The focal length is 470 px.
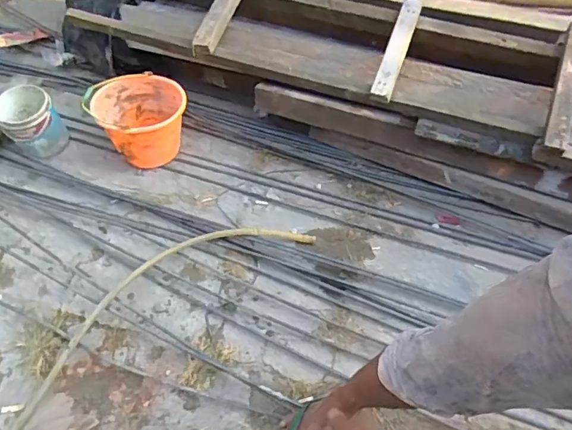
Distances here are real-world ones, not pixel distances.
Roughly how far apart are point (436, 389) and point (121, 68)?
181.6cm

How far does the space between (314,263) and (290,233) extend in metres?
0.135

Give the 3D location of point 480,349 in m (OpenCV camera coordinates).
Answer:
(0.272, 0.188, 0.658)

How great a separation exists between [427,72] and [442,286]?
26.23 inches

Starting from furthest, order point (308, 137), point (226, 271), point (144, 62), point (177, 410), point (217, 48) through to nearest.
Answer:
point (144, 62) > point (308, 137) > point (217, 48) > point (226, 271) > point (177, 410)

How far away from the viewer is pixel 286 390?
4.001 feet

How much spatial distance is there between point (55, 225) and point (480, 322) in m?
1.434

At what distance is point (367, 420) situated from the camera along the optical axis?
118.3 centimetres

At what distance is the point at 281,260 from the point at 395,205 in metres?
0.445

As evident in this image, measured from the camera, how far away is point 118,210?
5.314ft

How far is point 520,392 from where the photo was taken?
2.100ft

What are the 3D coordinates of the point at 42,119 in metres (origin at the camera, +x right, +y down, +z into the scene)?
(-0.887, -0.348, 1.709)

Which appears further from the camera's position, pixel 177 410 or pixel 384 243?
pixel 384 243

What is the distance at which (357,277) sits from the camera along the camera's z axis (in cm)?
143.7

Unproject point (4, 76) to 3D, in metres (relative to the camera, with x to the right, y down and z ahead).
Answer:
(-1.321, -0.649, 2.202)

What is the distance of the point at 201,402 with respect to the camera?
47.91 inches

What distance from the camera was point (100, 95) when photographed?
5.577 feet

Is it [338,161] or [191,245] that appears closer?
[191,245]

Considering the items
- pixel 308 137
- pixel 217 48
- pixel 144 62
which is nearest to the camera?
pixel 217 48

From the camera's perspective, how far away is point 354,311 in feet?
4.487

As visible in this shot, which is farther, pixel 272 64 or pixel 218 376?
pixel 272 64

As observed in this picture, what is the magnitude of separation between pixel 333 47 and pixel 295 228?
25.46 inches

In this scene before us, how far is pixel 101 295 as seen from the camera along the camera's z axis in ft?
4.628
